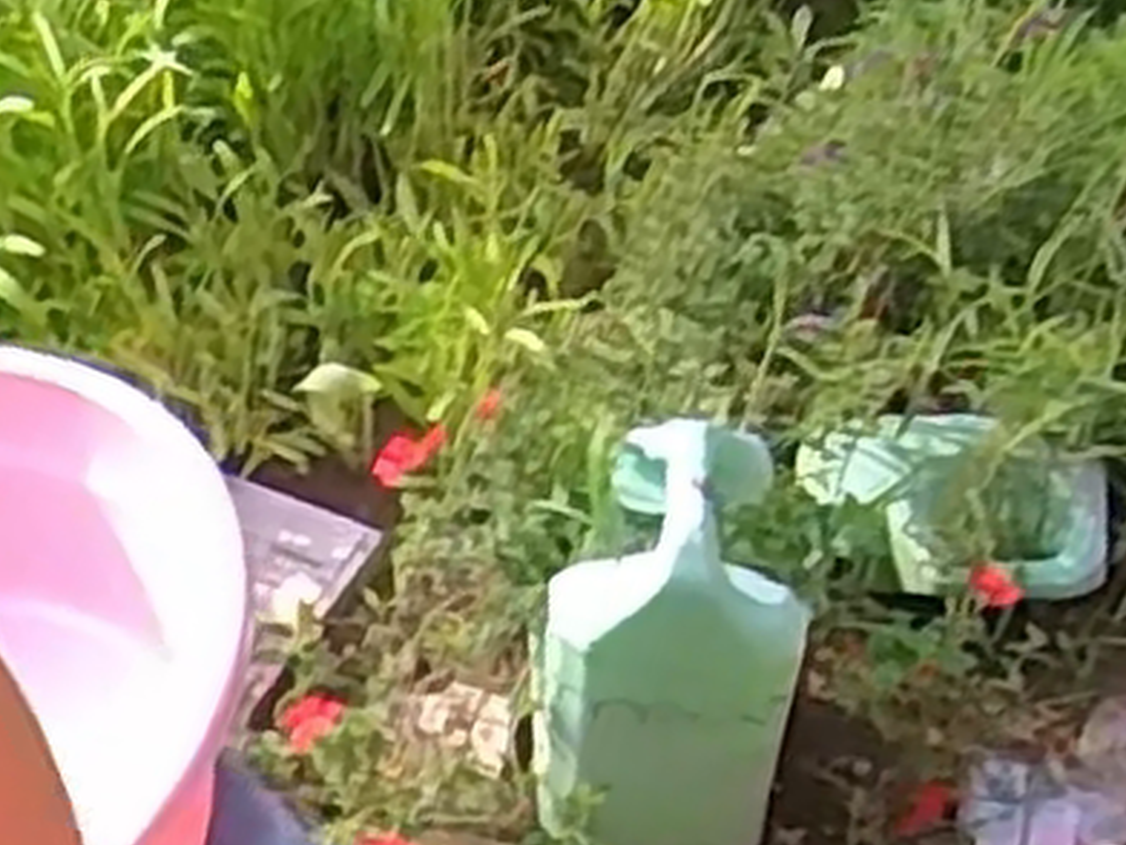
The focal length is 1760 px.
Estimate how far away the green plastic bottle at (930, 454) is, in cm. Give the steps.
Edge pixels: (795, 478), (1108, 492)
True span: about 23.9 cm
Span in the image = sqrt((1108 - 795)^2 + (492 - 478)^2) = 313 px
Distance from the camera = focal length * true span / span in the image = 1760 * 23.9 / 313 = 134.4 cm
